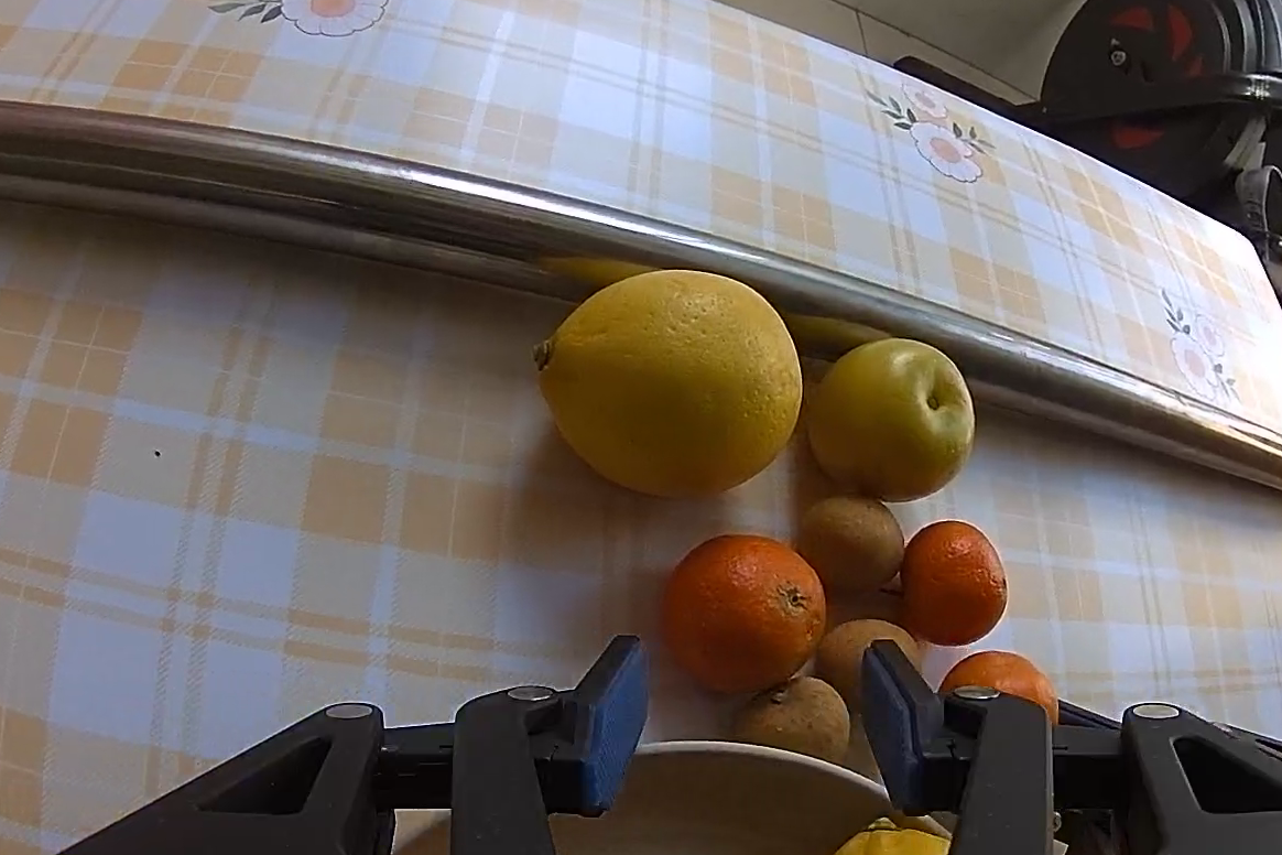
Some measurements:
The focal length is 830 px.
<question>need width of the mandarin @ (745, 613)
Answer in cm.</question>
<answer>Somewhere near 4 centimetres.</answer>
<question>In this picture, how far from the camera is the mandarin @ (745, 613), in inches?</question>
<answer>Close to 7 inches.</answer>
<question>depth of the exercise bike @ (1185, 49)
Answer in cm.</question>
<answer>97 centimetres or so.</answer>
